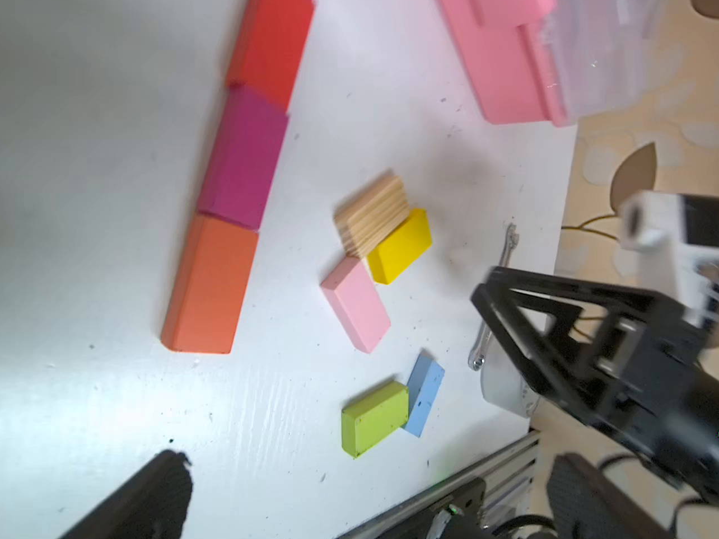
For the fingers to line up with the orange block near x=218, y=252, the hand should shift 7.3 cm to the left.
Reaching the magenta block near x=237, y=184 means the fingers travel 6.5 cm to the left, 3.6 cm up and 11.5 cm forward.
The fingertips would draw level with the orange block near x=218, y=252 after a forward move of 9.8 cm.
Seen from the wrist camera, the green block near x=375, y=415 is offset from the fingertips by 0.3 cm to the right.
The depth of the green block near x=375, y=415 is 27.4 cm.
